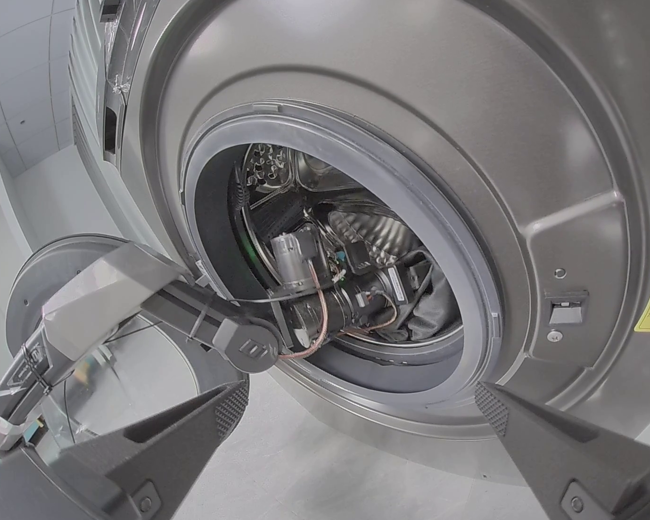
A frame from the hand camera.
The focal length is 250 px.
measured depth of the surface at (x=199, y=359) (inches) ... 13
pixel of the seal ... (x=468, y=278)
